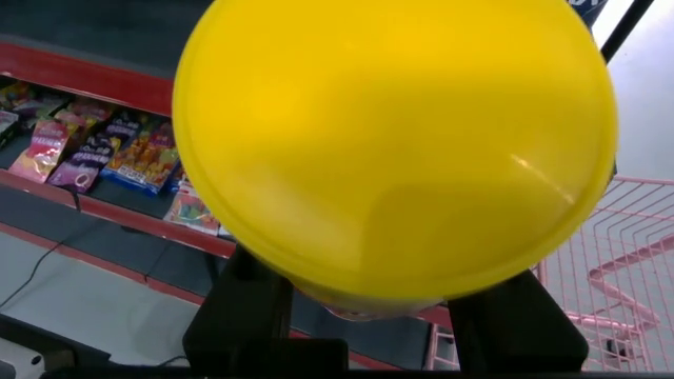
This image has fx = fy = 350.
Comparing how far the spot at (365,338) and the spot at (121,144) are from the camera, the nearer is the spot at (121,144).
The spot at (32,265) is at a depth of forty-seven inches.
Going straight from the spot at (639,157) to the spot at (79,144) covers eighty-three inches.
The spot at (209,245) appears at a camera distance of twenty-nine inches.
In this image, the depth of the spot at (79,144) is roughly thirty-four inches.
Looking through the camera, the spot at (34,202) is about forty-nine inches away.
